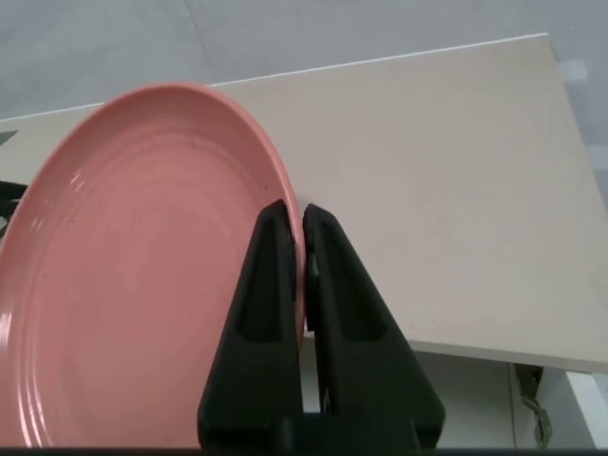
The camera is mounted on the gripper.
Depth estimate for the spot at <446, 290>, please. Answer: Approx. 390 mm
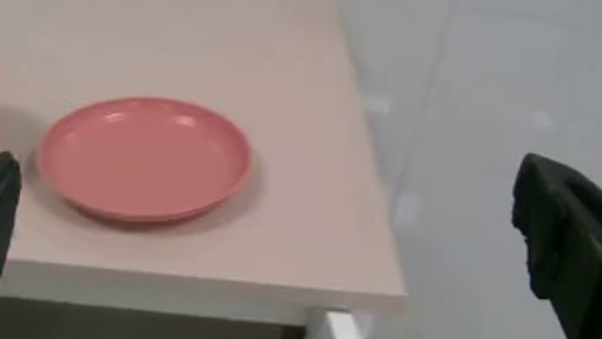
Depth estimate for the spot at <541, 140>, please. Answer: Approx. 1107 mm
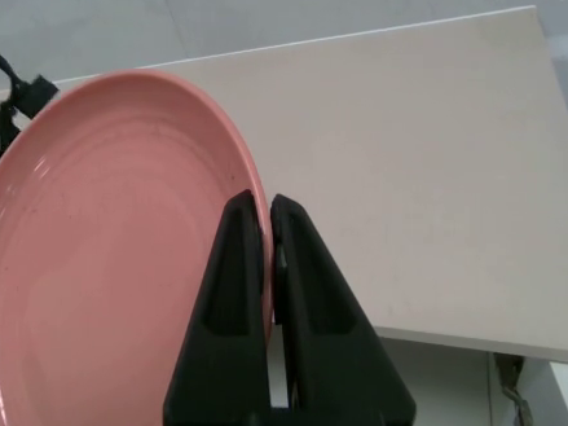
Depth estimate for the spot at <510, 18>, please. Answer: Approx. 671 mm
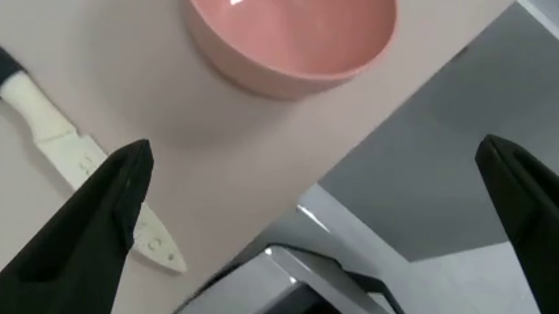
Depth estimate for the spot at <328, 215>, please. Answer: Approx. 1143 mm
